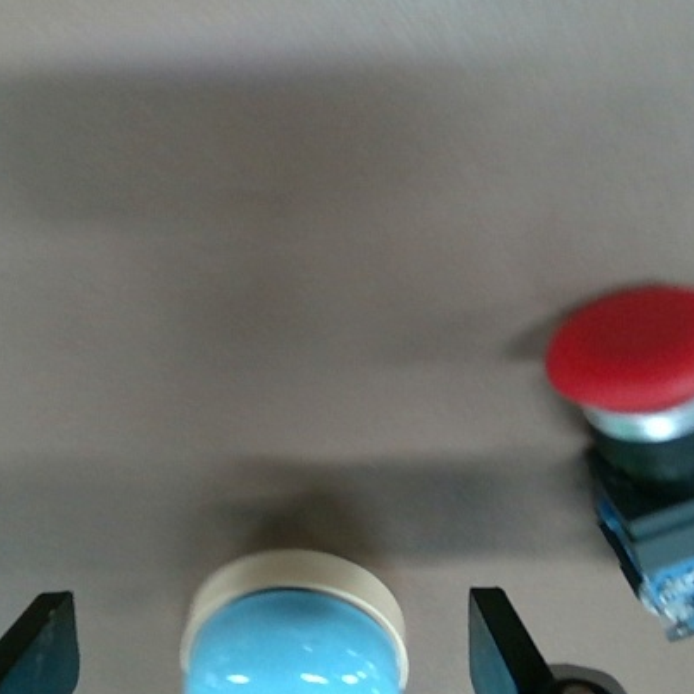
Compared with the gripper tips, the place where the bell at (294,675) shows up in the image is lower.
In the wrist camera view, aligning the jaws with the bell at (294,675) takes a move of 5 mm right and 19 mm down.
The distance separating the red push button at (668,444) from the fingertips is 97 mm.
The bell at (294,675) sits 165 mm from the camera.
